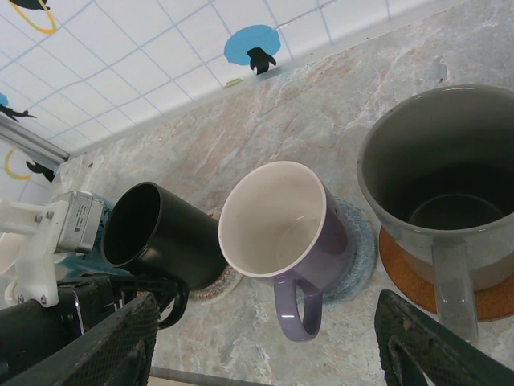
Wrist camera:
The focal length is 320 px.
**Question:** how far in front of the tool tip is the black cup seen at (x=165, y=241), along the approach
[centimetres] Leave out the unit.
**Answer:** 14.8

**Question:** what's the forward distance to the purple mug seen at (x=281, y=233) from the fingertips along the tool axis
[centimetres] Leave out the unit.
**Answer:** 18.0

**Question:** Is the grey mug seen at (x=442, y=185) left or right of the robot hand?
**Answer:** right

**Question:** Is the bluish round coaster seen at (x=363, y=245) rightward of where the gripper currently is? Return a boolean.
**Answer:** true

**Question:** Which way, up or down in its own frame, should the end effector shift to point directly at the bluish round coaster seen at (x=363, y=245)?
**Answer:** down

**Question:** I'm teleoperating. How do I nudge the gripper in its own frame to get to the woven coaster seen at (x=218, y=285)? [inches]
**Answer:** left 1.8 / down 6.0 / forward 6.9

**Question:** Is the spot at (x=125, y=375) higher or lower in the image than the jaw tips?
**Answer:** lower

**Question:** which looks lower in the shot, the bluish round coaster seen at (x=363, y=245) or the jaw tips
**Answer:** the jaw tips

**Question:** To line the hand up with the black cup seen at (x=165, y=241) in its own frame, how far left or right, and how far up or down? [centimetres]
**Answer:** left 8.3 / down 7.8

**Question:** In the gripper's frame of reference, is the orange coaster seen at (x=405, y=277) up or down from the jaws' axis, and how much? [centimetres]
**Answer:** down 8.4

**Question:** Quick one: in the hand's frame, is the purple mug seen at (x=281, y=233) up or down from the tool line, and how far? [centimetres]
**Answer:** down 9.1

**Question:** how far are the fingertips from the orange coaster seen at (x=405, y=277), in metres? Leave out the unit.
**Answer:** 0.174

